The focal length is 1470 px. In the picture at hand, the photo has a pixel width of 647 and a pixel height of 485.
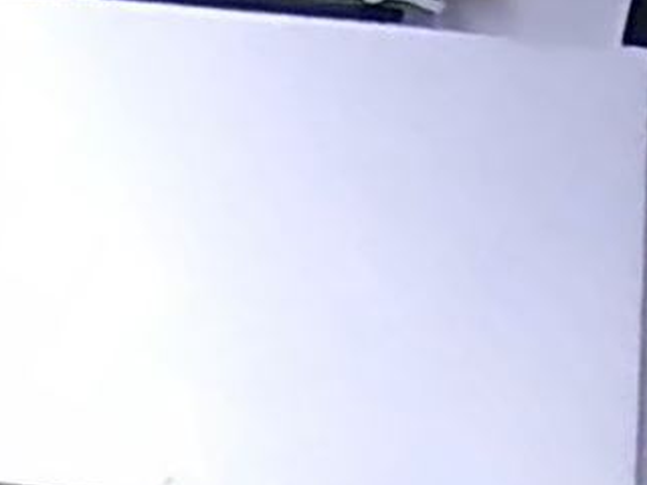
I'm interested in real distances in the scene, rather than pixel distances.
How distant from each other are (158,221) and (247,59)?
0.092m

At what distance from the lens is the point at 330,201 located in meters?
0.689

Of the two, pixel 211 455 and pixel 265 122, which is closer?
pixel 211 455

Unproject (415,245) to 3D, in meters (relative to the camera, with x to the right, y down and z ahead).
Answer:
(0.043, 0.001, 0.683)

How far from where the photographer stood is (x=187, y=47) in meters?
0.718

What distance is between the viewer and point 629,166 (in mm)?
684

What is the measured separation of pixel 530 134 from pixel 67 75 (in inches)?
8.83

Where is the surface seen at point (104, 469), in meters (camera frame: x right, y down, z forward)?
(-0.090, 0.093, 0.599)

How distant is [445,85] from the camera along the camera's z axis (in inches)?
27.55

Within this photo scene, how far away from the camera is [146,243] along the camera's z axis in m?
0.681

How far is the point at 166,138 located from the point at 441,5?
19.4 centimetres

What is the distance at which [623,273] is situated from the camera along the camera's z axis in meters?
0.668

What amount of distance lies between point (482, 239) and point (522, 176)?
35 mm

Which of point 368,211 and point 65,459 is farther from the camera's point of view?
point 368,211

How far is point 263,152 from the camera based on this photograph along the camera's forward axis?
0.702 m

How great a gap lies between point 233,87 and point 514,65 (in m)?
0.135

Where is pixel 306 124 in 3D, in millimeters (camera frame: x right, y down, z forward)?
(-8, -56, 703)

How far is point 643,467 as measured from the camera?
0.602 metres

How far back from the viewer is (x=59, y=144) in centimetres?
70.3

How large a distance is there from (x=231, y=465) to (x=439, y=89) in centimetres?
21.3
